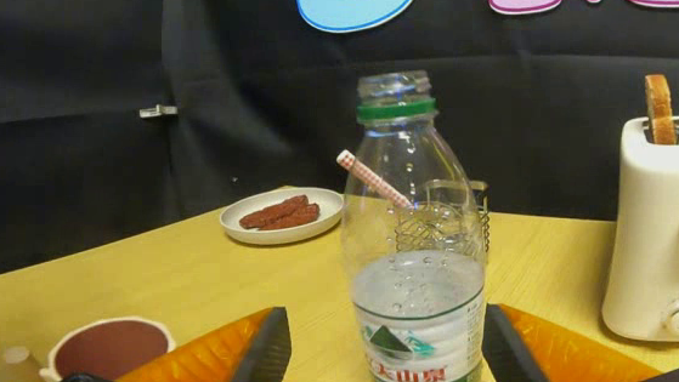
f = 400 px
Operator: Which is further into the scene, the spot at pixel x=338, y=38 or the spot at pixel x=672, y=234?
Robot: the spot at pixel x=338, y=38
Operator: nearer the camera? the spot at pixel x=284, y=136 or the spot at pixel x=113, y=278
Robot: the spot at pixel x=113, y=278
Operator: From this vantage point, how far off is the spot at pixel x=513, y=17 in m?
Robot: approximately 0.477 meters
Operator: How far is the spot at pixel x=233, y=119 from me, looking through this camera in m?
Robot: approximately 0.991 meters
Operator: Kindly provide the distance between the spot at pixel x=513, y=17 and the spot at pixel x=672, y=234. Report lengths in m.
Robot: approximately 0.443 meters
Operator: what depth is the spot at pixel x=262, y=147 at
Report lengths in m.
Robot: approximately 0.963 meters
Operator: Next, the distance between the spot at pixel x=284, y=136 and the spot at pixel x=262, y=147. Report lengths in m.
Robot: approximately 0.097 meters
